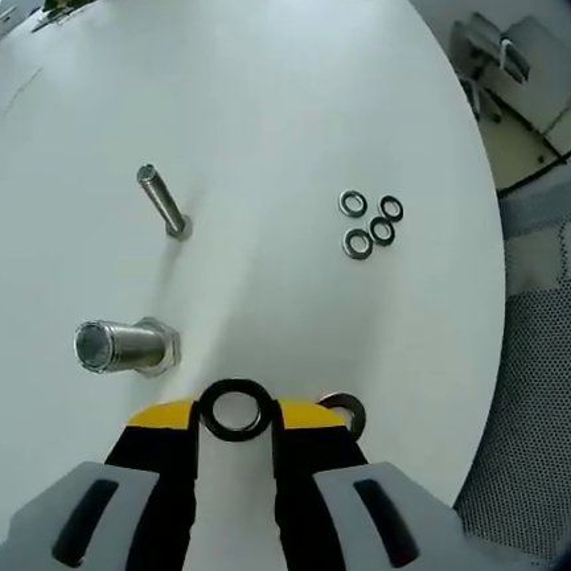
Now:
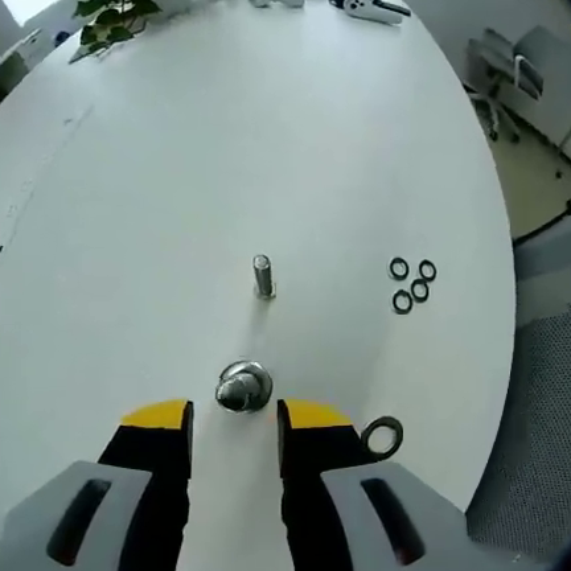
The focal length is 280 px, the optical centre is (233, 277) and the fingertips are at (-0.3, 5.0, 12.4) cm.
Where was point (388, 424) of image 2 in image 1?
[347, 406]
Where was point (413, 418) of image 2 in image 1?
[375, 392]
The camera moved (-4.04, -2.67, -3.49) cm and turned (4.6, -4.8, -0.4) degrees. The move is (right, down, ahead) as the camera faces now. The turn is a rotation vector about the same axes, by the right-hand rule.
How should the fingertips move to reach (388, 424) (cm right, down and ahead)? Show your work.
Match in image 1: (347, 406)
Lens distortion: too large to triangulate
Depth ≈ 16.1 cm
Right of the camera ≈ 11.4 cm
Down from the camera ≈ 10.8 cm
Offset = (right, down, depth) - fingertips = (11.4, 10.8, 16.1) - (-0.3, 5.0, 12.4) = (11.7, 5.8, 3.7) cm
Between the fingers? no
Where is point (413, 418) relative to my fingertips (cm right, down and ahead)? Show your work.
Match in image 1: (375, 392)
Lens distortion: too large to triangulate
Depth ≈ 15.9 cm
Right of the camera ≈ 13.6 cm
Down from the camera ≈ 10.6 cm
Offset = (right, down, depth) - fingertips = (13.6, 10.6, 15.9) - (-0.3, 5.0, 12.4) = (13.9, 5.6, 3.5) cm
Between the fingers? no
